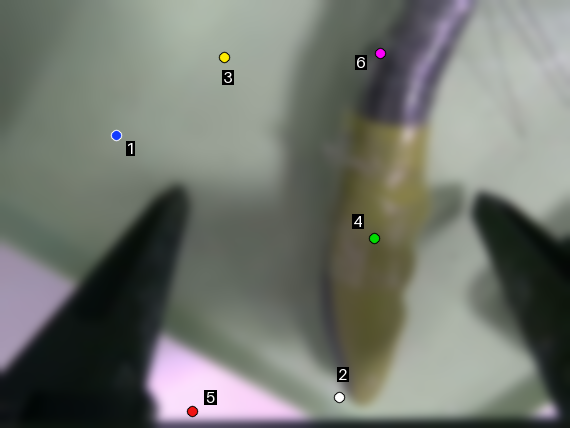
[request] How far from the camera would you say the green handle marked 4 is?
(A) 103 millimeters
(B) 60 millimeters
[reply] A
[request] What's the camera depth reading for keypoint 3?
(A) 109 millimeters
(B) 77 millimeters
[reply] A
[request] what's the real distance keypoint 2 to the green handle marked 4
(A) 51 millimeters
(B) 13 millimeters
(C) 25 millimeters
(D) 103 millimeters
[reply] D
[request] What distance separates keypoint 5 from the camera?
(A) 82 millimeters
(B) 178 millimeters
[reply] B
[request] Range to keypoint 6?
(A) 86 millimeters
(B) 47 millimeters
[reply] A
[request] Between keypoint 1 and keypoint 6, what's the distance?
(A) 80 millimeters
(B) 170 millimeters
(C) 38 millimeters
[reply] A
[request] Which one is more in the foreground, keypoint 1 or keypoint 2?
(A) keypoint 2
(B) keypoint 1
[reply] B
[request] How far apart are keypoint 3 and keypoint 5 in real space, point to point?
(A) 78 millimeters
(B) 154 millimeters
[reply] B
